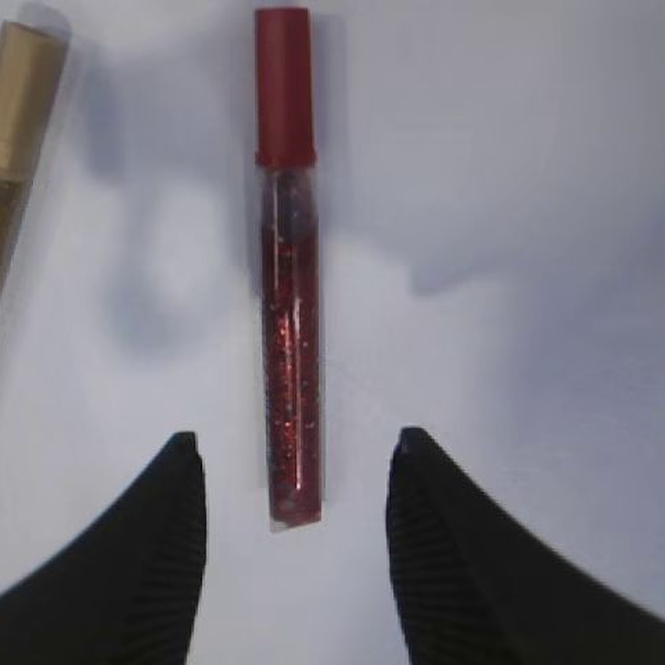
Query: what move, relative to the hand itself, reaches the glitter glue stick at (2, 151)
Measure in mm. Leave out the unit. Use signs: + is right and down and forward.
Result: (-63, -42, +55)
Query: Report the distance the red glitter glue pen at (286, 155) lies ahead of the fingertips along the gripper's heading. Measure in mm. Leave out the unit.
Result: 51
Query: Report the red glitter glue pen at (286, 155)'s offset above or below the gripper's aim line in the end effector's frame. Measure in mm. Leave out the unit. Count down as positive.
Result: -42
